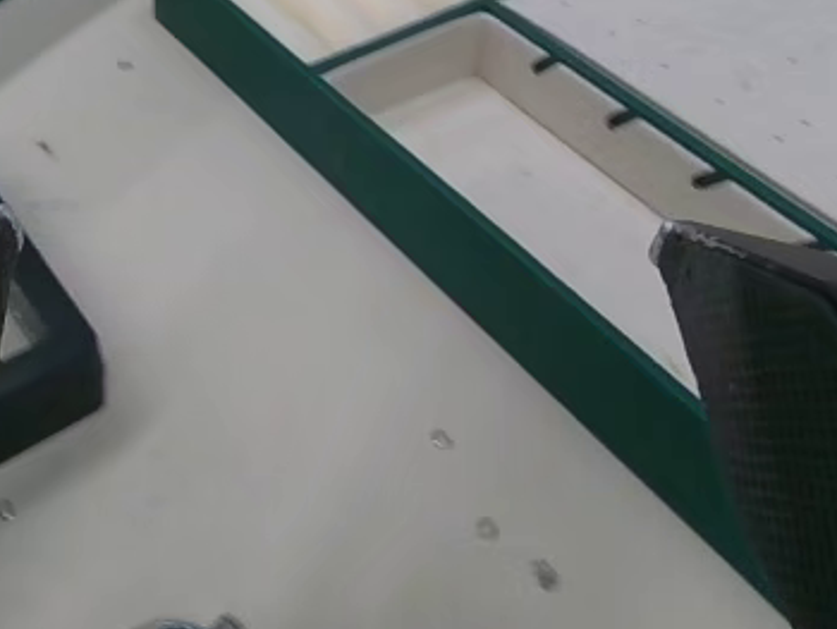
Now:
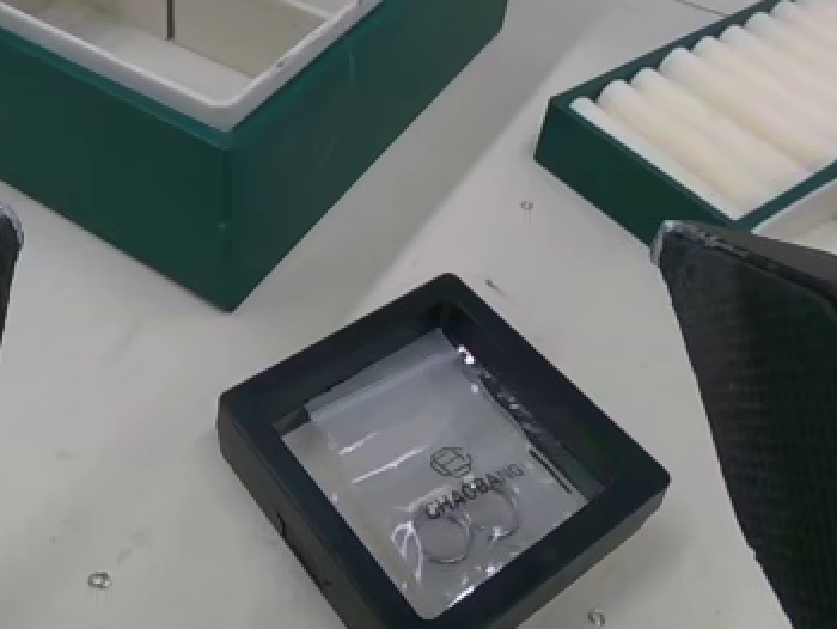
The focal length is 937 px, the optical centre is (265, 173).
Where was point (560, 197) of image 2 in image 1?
[167, 55]
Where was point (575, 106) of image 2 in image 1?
out of view
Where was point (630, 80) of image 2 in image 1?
out of view
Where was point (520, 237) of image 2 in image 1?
[99, 97]
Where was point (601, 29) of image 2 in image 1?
out of view
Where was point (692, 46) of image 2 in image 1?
out of view
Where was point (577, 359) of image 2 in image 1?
[110, 224]
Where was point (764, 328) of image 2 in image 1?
on the gripper
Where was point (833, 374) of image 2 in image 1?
on the gripper
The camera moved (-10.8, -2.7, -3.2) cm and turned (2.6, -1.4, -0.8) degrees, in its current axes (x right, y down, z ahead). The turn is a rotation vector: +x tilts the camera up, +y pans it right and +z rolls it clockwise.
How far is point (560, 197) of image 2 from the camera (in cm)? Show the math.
In image 1: (167, 55)
Lens distortion: small
Corrected for the turn = (167, 55) rotated by (-2.6, 1.4, 0.8) degrees = (192, 97)
Parallax in x = 192 - 560 = -368 px
Pixels from centre = 192 - 265 = -73 px
Depth = (focal length * move right - pixels from centre * move ahead) / parallax = (937 * (-10.8) - (-73) * (-3.2)) / (-368) = (-10119.6 - 233.6) / (-368) = -10353.2 / (-368) = 28.1 cm
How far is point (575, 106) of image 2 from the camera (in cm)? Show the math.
In image 1: out of view, so can't triangulate
Depth ≈ 27.7 cm
